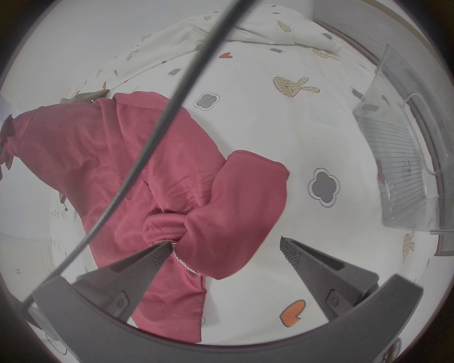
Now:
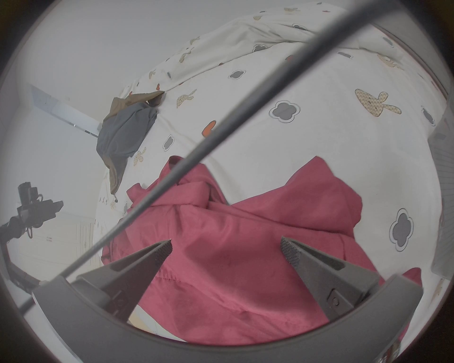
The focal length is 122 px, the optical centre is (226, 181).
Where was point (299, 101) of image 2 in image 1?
[220, 92]
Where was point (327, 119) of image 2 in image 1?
[242, 103]
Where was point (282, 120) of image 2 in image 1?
[203, 109]
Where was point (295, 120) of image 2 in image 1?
[214, 107]
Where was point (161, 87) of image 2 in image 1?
[107, 85]
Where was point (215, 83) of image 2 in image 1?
[155, 80]
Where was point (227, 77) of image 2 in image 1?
[165, 74]
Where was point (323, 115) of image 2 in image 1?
[239, 101]
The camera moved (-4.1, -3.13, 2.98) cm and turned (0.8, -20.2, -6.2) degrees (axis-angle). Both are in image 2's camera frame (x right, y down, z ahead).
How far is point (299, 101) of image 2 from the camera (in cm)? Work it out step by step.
Same point in image 1: (220, 92)
Lens distortion: too large to triangulate
Depth by eye ≈ 15.5 cm
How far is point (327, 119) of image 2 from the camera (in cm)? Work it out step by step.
Same point in image 1: (242, 103)
Lens distortion: too large to triangulate
Depth by eye ≈ 12.8 cm
